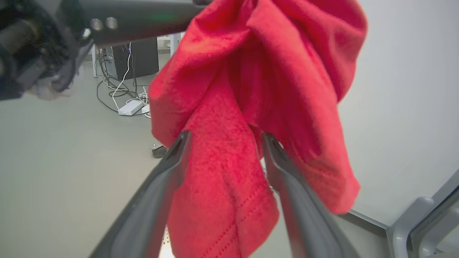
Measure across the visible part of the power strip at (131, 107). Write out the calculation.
Actual span: about 17.0 cm
Edge pixels: (121, 115), (140, 101)
Span in pixels = sqrt((140 - 121)^2 + (115 - 101)^2) = 24 px
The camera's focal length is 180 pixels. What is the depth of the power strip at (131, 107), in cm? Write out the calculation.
Depth = focal length * actual span / span in pixels = 180 * 17.0 / 24 = 127.5 cm
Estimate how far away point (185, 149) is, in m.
0.09
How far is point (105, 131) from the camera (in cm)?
96.8
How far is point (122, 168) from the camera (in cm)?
75.7
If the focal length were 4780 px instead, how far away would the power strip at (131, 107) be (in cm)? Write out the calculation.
Depth = focal length * actual span / span in pixels = 4780 * 17.0 / 24 = 3385.8 cm
